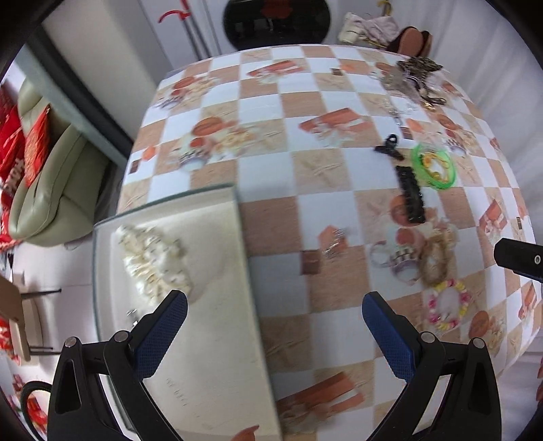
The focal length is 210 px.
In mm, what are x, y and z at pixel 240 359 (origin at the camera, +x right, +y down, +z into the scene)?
(-34, 131, 184)

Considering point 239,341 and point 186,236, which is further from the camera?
point 186,236

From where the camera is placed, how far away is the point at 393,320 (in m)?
0.076

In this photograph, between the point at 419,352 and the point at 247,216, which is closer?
the point at 419,352

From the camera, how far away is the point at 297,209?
0.229m

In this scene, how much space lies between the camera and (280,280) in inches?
8.22

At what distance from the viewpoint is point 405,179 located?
221 mm

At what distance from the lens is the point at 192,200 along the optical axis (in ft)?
0.726

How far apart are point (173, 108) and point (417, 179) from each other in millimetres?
414

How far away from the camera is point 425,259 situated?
0.198 metres

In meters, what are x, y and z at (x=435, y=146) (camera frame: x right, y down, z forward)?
(0.258, -0.136, 0.239)

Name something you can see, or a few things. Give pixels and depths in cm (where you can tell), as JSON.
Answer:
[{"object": "black hair clip", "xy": [411, 193], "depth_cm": 21.3}, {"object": "pink-and-yellow bead bracelet", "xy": [447, 309]}, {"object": "tan rope bracelet", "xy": [435, 259]}, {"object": "green bangle", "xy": [433, 166]}, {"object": "cream jewelry box tray", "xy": [210, 305], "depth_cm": 20.2}]

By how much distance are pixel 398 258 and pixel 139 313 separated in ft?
1.017

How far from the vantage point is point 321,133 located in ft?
0.840

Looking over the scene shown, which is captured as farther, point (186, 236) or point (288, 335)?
point (186, 236)

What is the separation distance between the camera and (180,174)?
0.847ft

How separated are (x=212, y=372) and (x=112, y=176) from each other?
1324mm

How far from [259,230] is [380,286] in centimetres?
14.5
